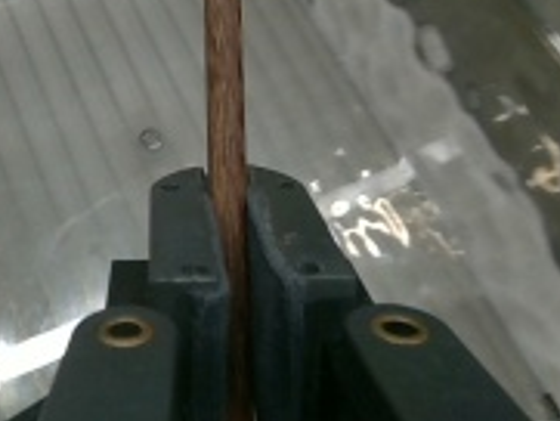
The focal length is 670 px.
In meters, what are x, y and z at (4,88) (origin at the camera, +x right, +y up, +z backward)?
(-0.088, 0.039, -0.203)

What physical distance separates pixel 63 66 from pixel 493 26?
5.18 inches

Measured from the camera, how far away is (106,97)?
0.690 feet

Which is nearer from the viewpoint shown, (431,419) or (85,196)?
(431,419)

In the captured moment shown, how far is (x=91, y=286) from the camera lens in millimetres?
186

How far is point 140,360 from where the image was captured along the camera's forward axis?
0.215 ft

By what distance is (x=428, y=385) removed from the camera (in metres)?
0.07

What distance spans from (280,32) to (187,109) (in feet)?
0.15

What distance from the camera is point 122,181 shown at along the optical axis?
0.659 feet

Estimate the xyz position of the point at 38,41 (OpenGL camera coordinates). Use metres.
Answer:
(-0.080, 0.056, -0.212)

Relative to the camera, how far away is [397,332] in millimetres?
75

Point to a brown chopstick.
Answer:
(224, 38)

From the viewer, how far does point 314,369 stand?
79 millimetres

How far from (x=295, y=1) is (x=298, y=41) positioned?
17 mm

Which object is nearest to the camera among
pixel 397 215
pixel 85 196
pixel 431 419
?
pixel 431 419

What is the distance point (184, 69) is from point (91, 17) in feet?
0.12

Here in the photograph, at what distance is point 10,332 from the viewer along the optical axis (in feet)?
0.58

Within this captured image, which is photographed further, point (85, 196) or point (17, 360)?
point (85, 196)
